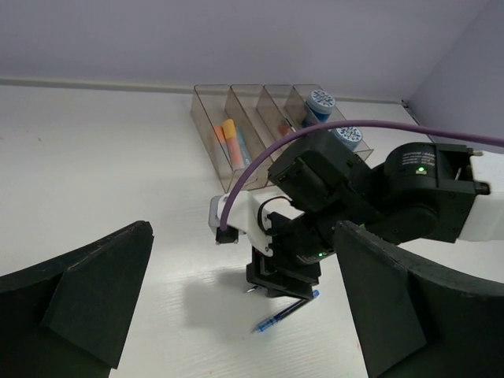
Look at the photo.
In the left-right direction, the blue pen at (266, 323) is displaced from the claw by 2.3 cm to the right.
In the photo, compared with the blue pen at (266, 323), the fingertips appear higher.
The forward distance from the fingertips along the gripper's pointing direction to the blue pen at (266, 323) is 4.5 cm.
